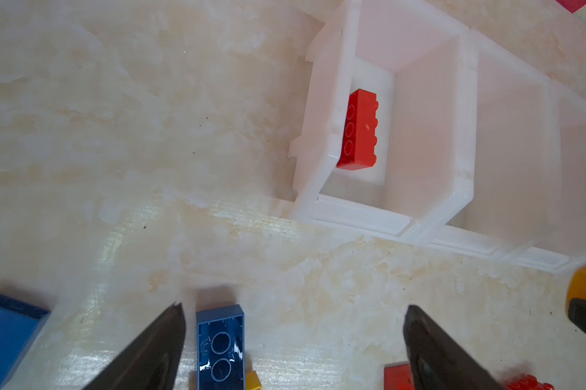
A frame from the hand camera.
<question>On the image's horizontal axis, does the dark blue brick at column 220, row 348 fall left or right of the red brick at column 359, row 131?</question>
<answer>left</answer>
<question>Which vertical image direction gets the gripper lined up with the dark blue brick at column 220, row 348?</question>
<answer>down</answer>
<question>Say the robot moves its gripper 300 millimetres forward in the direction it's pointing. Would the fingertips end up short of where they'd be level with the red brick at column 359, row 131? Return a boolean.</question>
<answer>False</answer>
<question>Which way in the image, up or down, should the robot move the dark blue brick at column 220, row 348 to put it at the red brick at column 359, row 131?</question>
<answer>up</answer>
